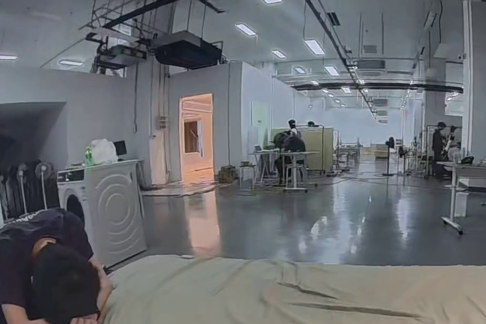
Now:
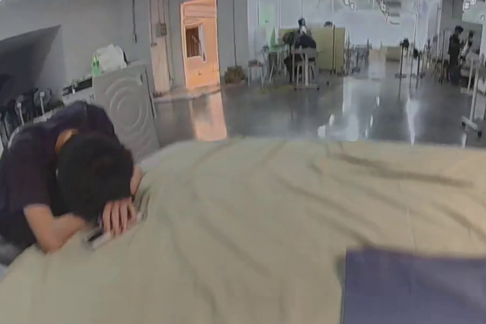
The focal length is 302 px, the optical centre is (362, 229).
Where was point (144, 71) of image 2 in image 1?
[135, 168]
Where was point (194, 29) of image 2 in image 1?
[193, 123]
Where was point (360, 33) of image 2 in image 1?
[350, 132]
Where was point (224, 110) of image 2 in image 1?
[217, 209]
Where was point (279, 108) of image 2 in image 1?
[270, 210]
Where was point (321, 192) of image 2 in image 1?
out of view
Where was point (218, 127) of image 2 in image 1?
[211, 226]
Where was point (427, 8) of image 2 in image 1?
[412, 105]
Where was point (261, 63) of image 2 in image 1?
[253, 164]
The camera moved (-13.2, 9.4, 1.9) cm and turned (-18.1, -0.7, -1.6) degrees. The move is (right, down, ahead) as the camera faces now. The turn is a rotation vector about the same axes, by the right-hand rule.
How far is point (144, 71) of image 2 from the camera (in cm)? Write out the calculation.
Same point in image 1: (135, 168)
Lens distortion: too large to triangulate
Depth by eye ≈ 185.7 cm
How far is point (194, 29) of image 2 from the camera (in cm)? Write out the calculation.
Same point in image 1: (193, 123)
Lens distortion: too large to triangulate
Depth by eye ≈ 554.4 cm
